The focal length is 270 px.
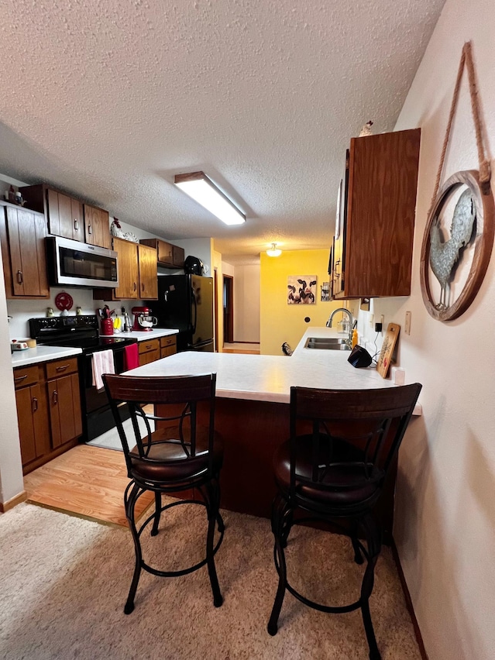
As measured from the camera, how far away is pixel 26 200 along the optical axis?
2471 mm

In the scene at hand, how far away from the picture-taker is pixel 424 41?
117cm

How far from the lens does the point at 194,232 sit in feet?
14.5

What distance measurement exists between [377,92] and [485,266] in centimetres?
139

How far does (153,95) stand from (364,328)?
8.42ft

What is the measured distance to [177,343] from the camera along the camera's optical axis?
427 centimetres

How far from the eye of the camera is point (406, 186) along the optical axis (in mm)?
1273

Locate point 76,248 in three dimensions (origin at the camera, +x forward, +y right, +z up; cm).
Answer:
(268, -173, 83)

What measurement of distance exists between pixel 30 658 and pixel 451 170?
2.36 metres

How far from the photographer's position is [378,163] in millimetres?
1282

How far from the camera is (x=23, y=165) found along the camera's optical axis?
2.20 metres

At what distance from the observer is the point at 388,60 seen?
1274 millimetres

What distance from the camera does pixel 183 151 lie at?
79.4 inches

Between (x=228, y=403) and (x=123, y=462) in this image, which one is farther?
(x=123, y=462)

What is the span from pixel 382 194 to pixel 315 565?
188cm

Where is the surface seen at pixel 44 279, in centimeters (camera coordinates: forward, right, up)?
(247, -188, 47)

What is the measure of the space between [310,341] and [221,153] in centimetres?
220

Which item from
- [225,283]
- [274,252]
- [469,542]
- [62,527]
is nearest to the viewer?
[469,542]

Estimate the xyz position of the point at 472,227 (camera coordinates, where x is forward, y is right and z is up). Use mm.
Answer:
(772, 655, 299)

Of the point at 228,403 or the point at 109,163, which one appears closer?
the point at 228,403

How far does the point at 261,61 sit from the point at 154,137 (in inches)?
36.2

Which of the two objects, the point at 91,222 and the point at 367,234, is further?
the point at 91,222

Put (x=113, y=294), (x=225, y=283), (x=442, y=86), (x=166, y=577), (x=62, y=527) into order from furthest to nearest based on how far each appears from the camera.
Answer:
(x=225, y=283)
(x=113, y=294)
(x=62, y=527)
(x=166, y=577)
(x=442, y=86)
